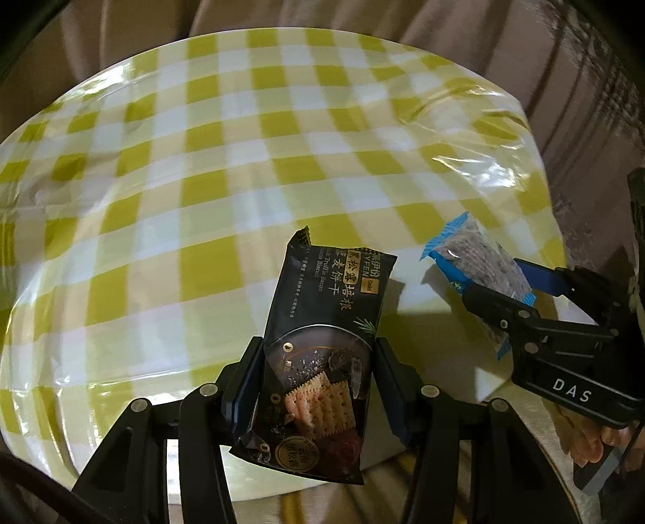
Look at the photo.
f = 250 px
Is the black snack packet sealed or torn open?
sealed
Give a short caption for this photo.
Grippers handling snacks over a checked tablecloth
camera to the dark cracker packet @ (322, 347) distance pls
10.4cm.
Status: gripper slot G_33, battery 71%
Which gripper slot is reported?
G_33
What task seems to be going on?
picking up or placing snack packets
